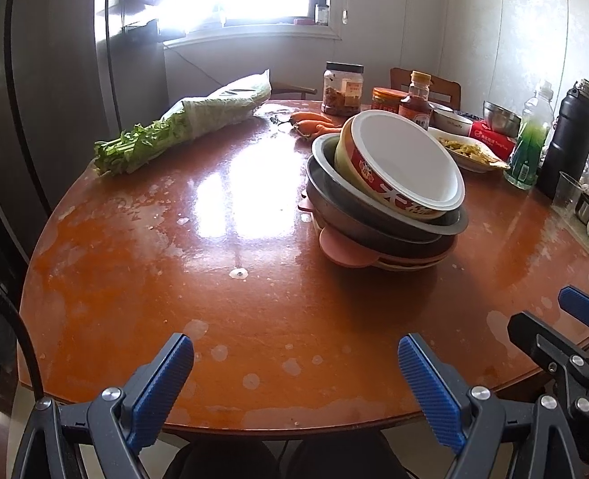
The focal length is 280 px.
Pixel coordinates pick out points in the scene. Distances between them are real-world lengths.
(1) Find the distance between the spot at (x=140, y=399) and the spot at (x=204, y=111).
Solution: 18.1 inches
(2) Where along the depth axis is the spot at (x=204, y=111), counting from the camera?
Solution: 16.5 inches
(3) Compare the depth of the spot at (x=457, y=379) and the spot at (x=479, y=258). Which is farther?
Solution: the spot at (x=479, y=258)
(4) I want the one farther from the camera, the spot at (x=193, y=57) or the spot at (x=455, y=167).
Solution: the spot at (x=193, y=57)
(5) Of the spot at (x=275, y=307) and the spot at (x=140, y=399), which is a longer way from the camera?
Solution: the spot at (x=275, y=307)
